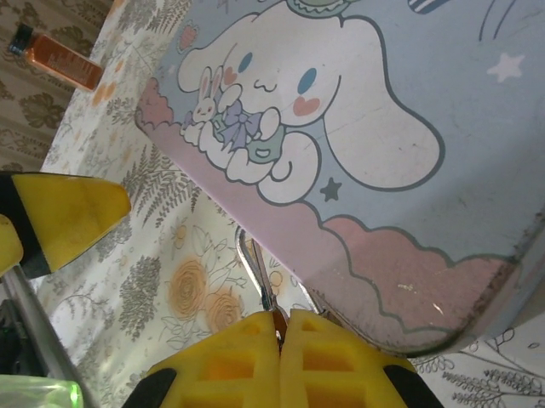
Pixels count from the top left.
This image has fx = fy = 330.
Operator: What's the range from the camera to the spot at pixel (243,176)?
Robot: Depth: 10.1cm.
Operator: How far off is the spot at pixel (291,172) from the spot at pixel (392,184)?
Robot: Roughly 2.8cm.
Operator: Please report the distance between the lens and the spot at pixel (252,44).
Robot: The depth is 11.9cm.
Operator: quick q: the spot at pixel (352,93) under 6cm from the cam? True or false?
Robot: False
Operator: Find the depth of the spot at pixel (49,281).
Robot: I'd estimate 38.5cm.
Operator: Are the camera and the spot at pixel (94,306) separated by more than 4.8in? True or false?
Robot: True
